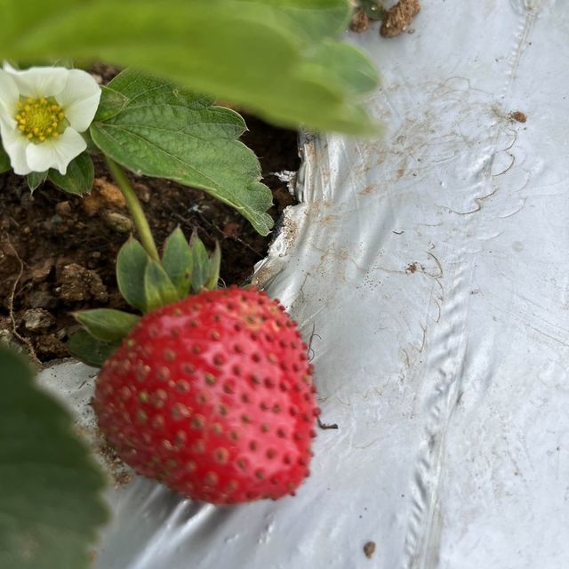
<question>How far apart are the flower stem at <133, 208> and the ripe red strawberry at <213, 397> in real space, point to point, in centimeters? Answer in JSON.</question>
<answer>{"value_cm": 4.2}</answer>
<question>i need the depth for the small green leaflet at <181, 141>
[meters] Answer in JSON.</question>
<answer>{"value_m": 0.186}</answer>
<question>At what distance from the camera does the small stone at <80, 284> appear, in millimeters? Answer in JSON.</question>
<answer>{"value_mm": 202}</answer>
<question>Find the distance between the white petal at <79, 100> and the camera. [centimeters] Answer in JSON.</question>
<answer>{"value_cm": 17.1}</answer>
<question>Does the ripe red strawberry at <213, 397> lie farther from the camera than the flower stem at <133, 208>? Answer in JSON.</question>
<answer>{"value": false}</answer>
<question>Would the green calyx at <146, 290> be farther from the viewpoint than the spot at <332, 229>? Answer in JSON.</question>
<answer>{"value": false}</answer>
